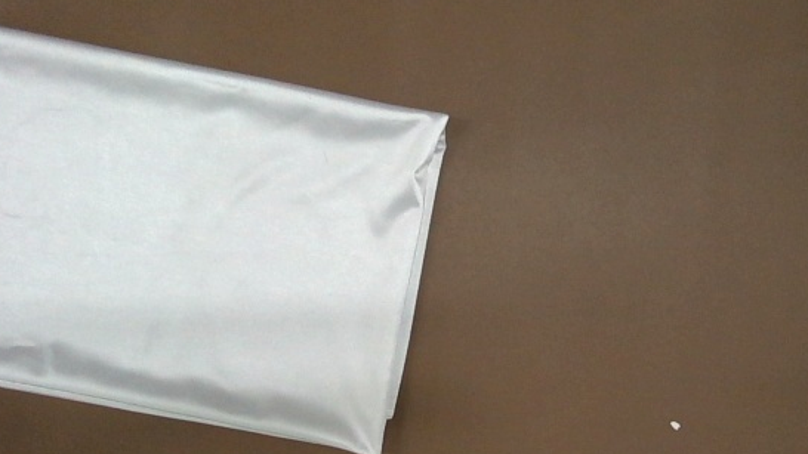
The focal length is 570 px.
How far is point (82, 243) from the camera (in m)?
0.571
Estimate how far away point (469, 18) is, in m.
0.557
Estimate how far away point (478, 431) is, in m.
0.595
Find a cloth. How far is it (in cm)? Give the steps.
Pixel: (203, 237)
Edges: (149, 411), (214, 71)
Size in pixels = sqrt((214 - 149)**2 + (411 - 71)**2) = 346 px
True size ~ 34.7 cm
Depth = focal length * true size / size in pixels = 570 * 34.7 / 346 = 57.2 cm
